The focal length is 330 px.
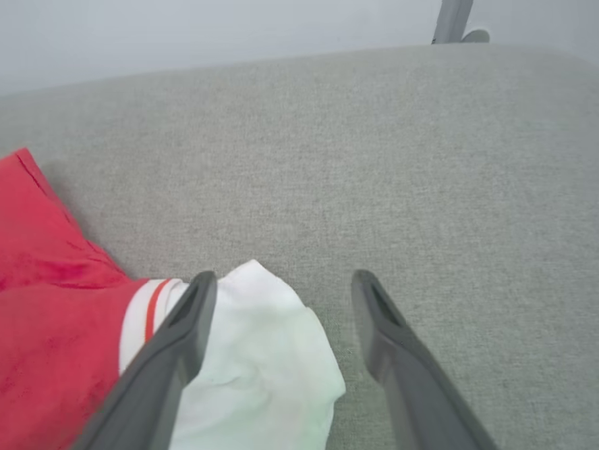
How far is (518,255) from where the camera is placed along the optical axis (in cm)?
21.6

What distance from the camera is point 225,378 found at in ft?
0.51

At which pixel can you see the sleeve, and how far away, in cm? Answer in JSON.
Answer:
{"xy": [256, 366], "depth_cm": 15.9}

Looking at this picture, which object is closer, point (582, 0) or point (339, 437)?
point (339, 437)

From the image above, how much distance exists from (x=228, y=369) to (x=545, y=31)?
732 millimetres

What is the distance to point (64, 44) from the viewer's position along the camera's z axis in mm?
445

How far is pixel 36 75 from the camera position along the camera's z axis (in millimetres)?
475

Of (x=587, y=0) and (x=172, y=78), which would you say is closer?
(x=172, y=78)

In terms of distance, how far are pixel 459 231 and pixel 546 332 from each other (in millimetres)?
72

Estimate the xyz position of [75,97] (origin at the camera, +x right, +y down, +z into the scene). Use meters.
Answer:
(-0.229, -0.130, 0.321)

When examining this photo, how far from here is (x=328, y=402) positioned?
158 millimetres

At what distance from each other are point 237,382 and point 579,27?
772 mm

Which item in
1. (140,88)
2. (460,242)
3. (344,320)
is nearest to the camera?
(344,320)

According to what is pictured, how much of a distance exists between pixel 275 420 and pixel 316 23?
484 millimetres

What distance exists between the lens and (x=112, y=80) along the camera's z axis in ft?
1.10

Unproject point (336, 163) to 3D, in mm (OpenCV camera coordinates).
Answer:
(27, -46, 253)

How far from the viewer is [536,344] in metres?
0.19

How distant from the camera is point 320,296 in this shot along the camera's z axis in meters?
0.20
